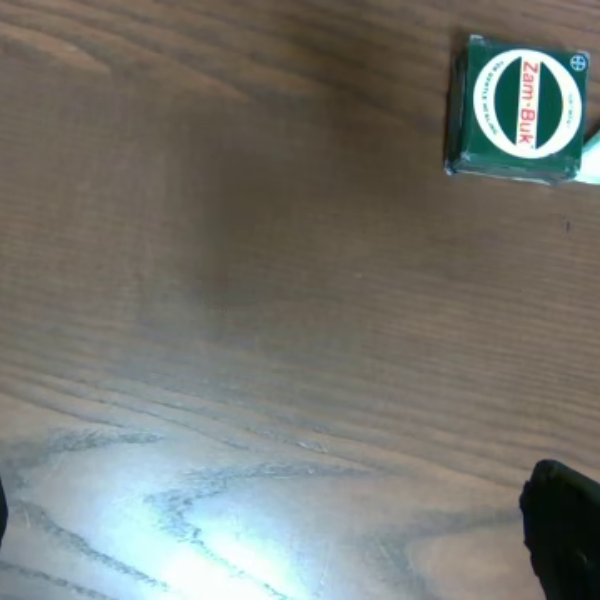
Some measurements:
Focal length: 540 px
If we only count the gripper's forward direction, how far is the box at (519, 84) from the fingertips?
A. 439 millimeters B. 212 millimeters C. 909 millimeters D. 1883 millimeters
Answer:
B
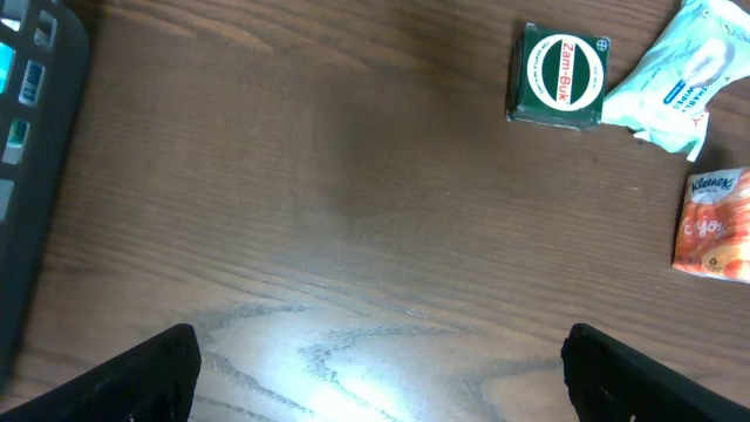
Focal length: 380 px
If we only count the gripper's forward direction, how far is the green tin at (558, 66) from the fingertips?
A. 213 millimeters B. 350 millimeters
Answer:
A
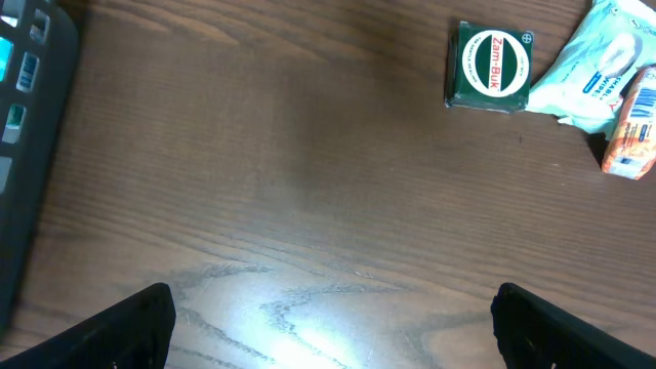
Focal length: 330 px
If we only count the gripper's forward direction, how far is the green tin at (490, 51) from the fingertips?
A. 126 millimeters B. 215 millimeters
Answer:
B
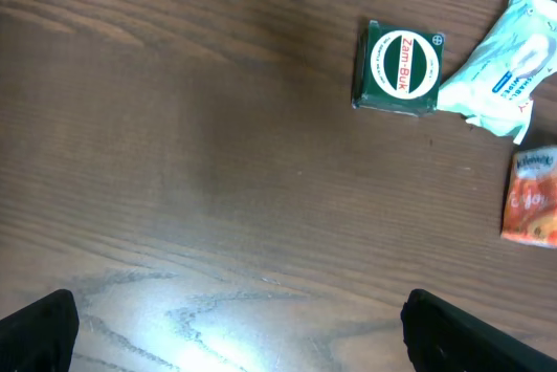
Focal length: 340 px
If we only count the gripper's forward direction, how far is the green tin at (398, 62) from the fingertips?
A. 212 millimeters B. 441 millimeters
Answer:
A
